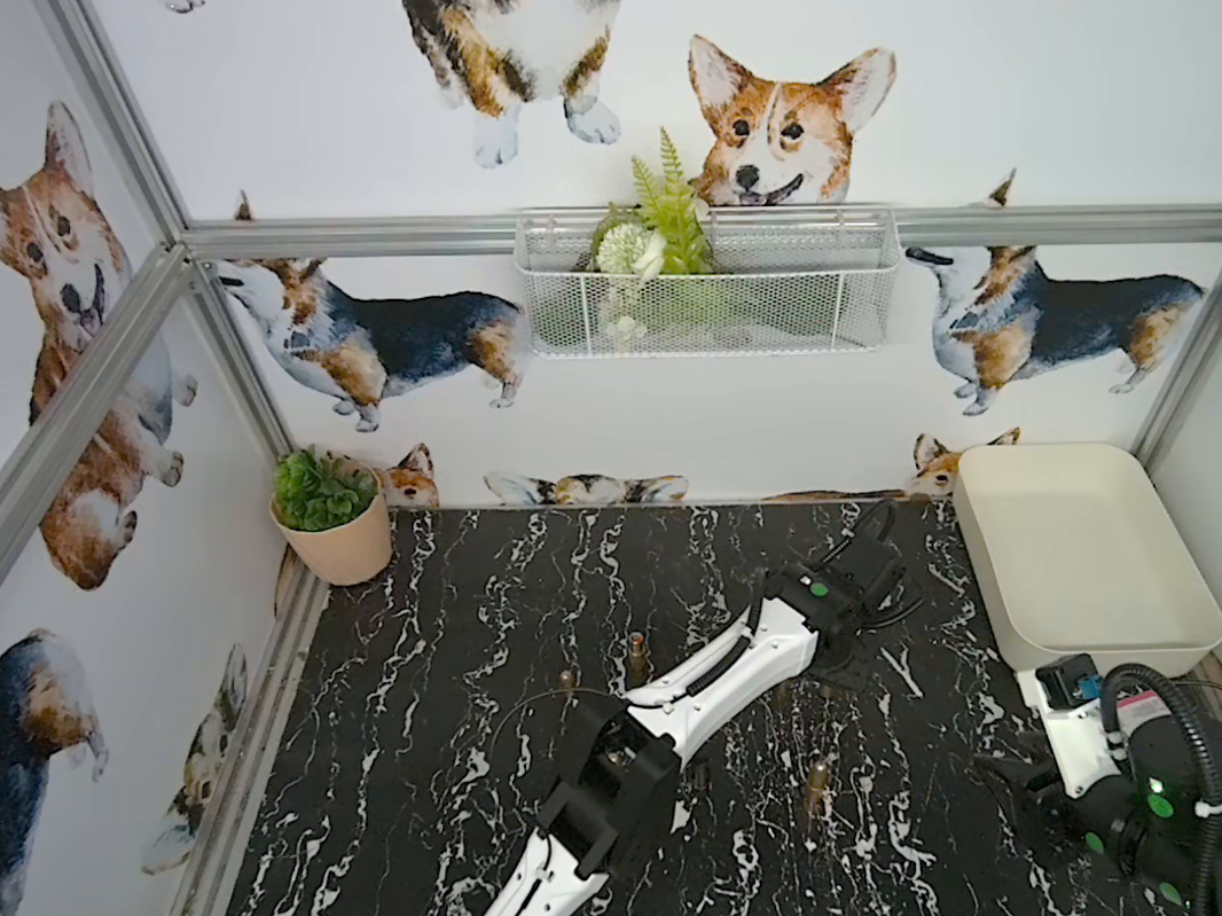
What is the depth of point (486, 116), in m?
0.867
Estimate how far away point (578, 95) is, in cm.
85.8
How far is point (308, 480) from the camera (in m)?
1.046
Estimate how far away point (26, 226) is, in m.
0.737
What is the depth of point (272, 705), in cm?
106.0
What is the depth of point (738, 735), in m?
1.002
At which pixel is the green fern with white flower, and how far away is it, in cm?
(668, 233), 83.3 cm
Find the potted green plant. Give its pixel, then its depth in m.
(331, 510), 1.058 m
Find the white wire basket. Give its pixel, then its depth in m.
(672, 280), 0.856 m
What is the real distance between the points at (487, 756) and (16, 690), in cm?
44.5
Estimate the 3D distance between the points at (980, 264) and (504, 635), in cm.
73.2
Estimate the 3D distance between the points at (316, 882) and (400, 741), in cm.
17.4
